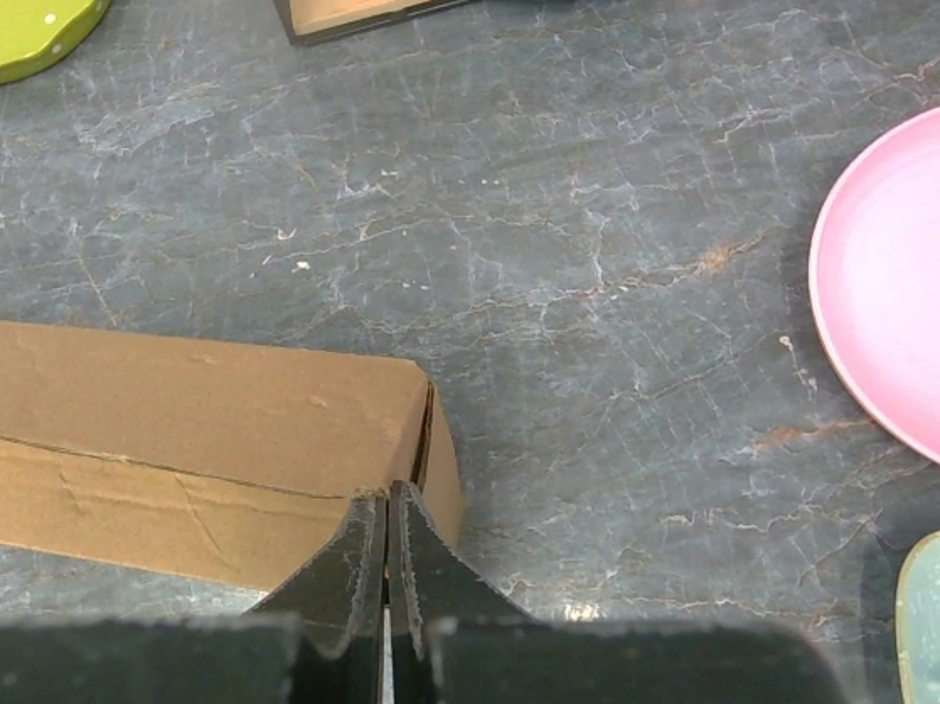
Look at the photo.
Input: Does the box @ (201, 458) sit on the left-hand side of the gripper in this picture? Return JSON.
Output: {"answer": true}
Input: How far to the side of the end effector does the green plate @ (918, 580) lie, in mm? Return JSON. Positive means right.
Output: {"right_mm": 227}
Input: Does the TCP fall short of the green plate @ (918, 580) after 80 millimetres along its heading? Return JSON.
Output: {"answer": false}
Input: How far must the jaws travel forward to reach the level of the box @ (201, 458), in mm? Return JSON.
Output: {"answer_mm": 16}
